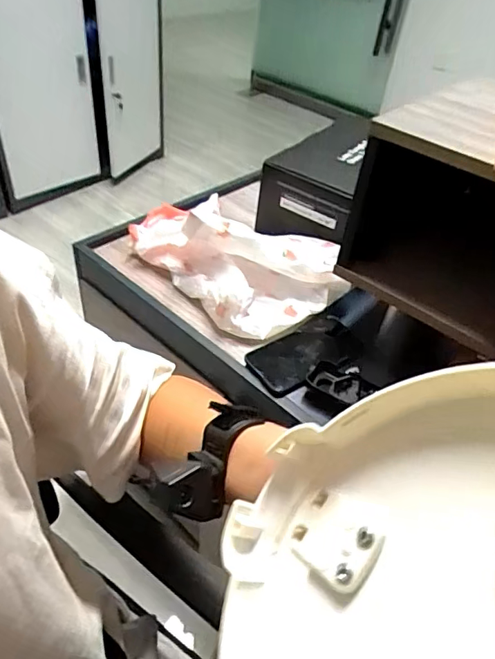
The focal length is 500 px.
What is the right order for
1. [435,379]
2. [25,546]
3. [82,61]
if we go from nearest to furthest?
[435,379] < [25,546] < [82,61]

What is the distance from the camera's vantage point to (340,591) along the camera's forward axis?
0.203 metres

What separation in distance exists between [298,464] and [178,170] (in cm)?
236.2

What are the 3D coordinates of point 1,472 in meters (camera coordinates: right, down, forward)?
(-0.131, 0.076, 0.264)

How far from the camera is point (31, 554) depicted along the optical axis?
283 millimetres

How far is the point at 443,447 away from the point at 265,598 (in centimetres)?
10.2

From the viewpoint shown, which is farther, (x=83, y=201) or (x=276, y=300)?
(x=83, y=201)

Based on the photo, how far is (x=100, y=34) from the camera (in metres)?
1.772

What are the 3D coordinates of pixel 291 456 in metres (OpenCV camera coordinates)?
(0.021, 0.060, 0.233)

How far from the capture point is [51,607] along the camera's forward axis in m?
0.303

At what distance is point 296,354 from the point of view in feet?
2.205

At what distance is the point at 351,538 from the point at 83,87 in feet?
6.757

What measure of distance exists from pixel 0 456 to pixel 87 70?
1911mm

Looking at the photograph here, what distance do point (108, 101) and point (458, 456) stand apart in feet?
6.757

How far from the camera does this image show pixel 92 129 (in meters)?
1.993

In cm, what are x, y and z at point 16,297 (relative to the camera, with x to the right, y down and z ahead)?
(-12.5, -1.7, 26.7)

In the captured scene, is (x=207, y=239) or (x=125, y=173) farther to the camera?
(x=125, y=173)

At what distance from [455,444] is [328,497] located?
0.060 meters

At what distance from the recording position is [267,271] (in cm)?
79.6

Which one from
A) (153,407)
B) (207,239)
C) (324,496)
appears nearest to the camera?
(324,496)

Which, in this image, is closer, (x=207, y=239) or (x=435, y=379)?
(x=435, y=379)

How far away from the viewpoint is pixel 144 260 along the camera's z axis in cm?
82.5

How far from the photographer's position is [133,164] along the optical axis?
2194mm
